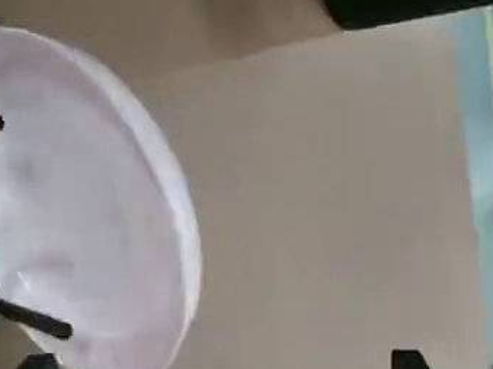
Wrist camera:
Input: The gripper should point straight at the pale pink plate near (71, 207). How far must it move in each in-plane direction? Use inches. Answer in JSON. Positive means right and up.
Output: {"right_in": -3.6, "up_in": 0.5}
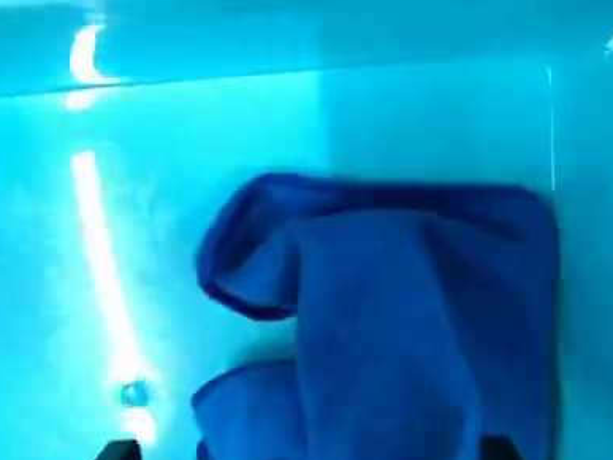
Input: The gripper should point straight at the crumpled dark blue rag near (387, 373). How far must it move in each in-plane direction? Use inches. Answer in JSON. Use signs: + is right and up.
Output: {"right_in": 0.7, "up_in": 0.5}
